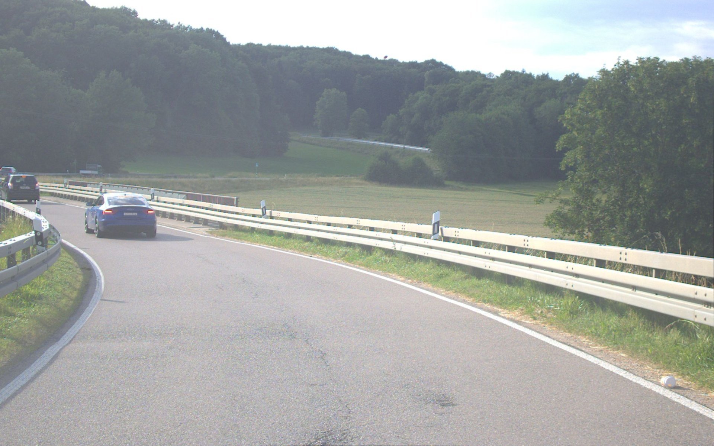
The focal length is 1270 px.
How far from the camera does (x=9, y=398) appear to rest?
1003 cm

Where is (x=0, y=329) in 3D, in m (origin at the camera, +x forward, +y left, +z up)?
(14.03, 3.90, -1.21)

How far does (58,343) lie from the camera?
45.8 feet

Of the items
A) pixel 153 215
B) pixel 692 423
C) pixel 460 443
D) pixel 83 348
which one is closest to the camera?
pixel 460 443

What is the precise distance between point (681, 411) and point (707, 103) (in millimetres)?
44796

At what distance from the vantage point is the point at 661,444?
7708 mm

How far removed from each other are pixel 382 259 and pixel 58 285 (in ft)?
26.0

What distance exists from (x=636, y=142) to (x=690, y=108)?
2689 millimetres

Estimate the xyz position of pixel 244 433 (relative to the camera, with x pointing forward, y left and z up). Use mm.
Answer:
(8449, 732, -1414)

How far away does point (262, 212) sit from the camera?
40.0 m

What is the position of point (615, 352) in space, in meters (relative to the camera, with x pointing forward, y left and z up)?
(12.27, -2.51, -1.28)

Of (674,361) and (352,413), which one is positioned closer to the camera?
(352,413)

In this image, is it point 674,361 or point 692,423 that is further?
point 674,361

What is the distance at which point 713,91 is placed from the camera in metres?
51.8

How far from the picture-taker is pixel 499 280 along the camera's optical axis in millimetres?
19866

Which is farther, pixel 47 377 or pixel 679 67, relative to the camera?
pixel 679 67

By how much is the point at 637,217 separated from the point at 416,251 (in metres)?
32.0

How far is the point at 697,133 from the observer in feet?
174

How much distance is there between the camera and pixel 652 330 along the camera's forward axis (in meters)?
12.6

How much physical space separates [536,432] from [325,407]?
5.97 ft

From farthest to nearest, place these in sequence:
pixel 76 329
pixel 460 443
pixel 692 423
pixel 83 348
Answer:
1. pixel 76 329
2. pixel 83 348
3. pixel 692 423
4. pixel 460 443

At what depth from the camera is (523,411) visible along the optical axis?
29.2 feet

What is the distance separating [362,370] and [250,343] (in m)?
2.51
